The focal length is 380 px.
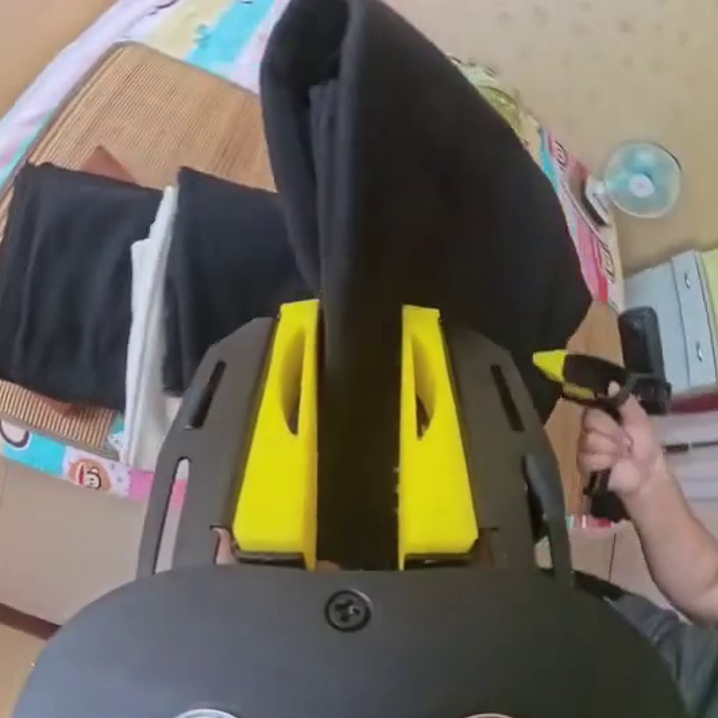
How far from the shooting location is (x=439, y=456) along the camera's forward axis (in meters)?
0.078

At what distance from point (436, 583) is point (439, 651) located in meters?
0.011

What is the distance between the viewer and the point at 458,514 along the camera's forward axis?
0.068m

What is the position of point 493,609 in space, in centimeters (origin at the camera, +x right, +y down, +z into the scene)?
(2.0, 3.9, 4.9)

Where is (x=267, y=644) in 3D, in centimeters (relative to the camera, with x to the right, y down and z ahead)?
(-1.3, 4.2, 4.6)

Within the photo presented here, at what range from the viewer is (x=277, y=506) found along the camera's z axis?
0.069 metres

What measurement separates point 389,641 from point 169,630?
0.033m

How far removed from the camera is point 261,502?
70 millimetres

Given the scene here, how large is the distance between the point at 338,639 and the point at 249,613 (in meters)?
0.014

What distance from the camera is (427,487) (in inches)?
2.87

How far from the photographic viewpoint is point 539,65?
1012 millimetres

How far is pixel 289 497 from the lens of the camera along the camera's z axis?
7.1 centimetres

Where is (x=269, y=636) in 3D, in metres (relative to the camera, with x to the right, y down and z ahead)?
(-0.013, 0.041, 0.047)

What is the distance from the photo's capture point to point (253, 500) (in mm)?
70

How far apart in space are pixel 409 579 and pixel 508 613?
16 millimetres

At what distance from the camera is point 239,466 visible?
75 mm

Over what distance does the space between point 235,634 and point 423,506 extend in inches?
1.58
